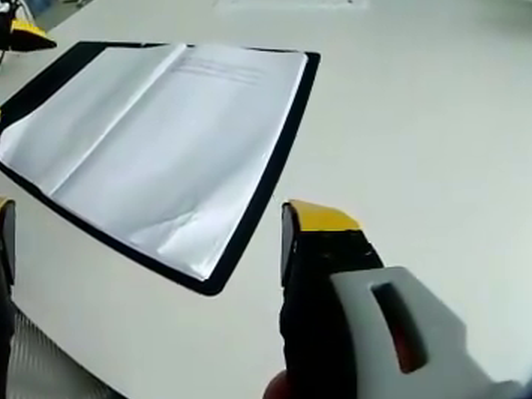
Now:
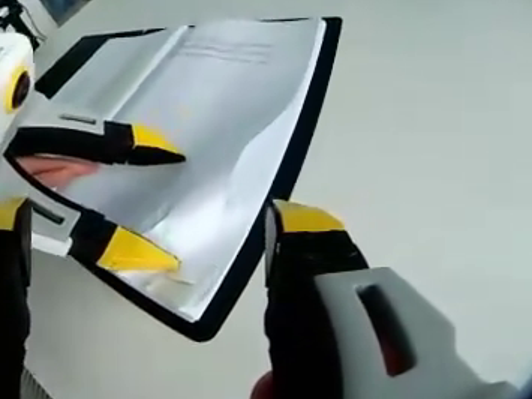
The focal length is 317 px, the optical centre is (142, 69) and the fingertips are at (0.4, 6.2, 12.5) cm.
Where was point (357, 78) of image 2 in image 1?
[330, 105]
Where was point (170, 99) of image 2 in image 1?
[173, 107]
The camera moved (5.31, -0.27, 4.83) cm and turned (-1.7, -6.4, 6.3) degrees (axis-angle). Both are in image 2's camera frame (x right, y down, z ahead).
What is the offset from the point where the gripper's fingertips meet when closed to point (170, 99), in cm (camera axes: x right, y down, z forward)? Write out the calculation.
In image 1: (173, 107)
Lens distortion: small
Without the rotation = (173, 107) rotated by (1.7, 6.4, -6.3) degrees = (213, 92)
Disparity in x = 213 - 170 = 43 px
Pixels from centre = 213 - 142 = 71 px
Depth = (focal length * move right - pixels from centre * move ahead) / disparity = (317 * 5.31 - 71 * 4.83) / 43 = (1683.27 - 342.93) / 43 = 1340.34 / 43 = 31.2 cm
Right of the camera = (x - centre x) * depth / focal length = (170 - 142) * 31.2 / 317 = 2.8 cm
Down from the camera = (y - centre y) * depth / focal length = (99 - 69) * 31.2 / 317 = 3.0 cm
Offset = (right, down, depth) - fingertips = (2.8, 3.0, 31.2) - (0.4, 6.2, 12.5) = (2.4, -3.2, 18.7) cm
Between the fingers? no
